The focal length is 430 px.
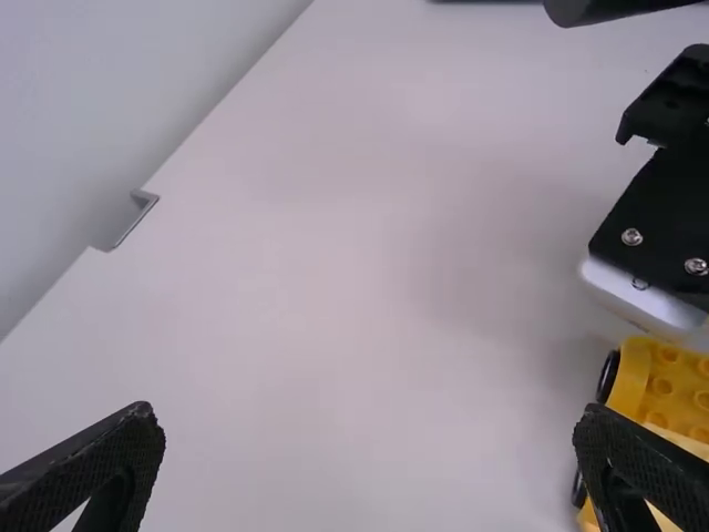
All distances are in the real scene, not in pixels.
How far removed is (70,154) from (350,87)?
252 mm

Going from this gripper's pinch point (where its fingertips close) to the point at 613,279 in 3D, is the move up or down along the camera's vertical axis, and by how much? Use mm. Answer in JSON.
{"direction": "up", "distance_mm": 31}

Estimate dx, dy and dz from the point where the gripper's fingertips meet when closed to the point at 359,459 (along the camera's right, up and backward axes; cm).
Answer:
(-0.3, -6.4, -13.0)

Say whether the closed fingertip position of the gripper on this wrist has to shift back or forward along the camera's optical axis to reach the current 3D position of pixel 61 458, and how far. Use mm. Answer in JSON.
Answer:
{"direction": "back", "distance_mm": 28}

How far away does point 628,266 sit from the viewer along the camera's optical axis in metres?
0.138

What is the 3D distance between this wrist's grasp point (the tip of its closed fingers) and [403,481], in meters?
0.140

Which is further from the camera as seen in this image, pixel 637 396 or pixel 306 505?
pixel 306 505

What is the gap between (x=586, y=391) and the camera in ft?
0.717

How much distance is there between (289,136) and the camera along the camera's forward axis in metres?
0.389

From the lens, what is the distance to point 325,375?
0.836 feet

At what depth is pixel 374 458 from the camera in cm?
22.3

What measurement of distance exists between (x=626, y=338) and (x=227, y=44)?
468 millimetres

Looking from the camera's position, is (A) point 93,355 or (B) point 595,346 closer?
(B) point 595,346

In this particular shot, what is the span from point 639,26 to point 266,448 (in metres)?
0.443

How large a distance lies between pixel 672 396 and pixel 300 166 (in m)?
0.294

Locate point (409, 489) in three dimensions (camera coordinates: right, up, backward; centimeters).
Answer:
(2.2, -10.8, -21.2)

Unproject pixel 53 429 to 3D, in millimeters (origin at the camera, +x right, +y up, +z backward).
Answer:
(-199, -102, -274)

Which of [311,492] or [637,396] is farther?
[311,492]

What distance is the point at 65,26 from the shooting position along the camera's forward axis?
0.333 m

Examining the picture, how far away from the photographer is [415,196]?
316 mm

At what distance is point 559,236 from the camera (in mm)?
272

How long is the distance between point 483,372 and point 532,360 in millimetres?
27

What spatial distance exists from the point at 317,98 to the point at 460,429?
1.072 ft

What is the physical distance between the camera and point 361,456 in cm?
22.5

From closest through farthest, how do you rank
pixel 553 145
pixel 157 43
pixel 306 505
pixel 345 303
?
pixel 306 505
pixel 345 303
pixel 553 145
pixel 157 43

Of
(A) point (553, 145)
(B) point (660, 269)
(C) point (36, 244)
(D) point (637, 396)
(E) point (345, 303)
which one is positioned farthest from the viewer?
(C) point (36, 244)

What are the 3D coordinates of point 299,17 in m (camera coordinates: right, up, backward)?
(-0.078, 0.306, -0.518)
